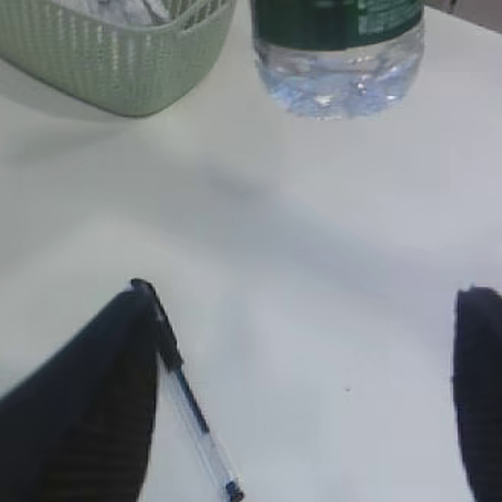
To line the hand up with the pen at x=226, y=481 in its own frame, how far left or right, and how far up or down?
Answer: 39 millimetres left; 230 millimetres down.
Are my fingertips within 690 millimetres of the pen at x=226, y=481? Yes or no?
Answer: Yes.
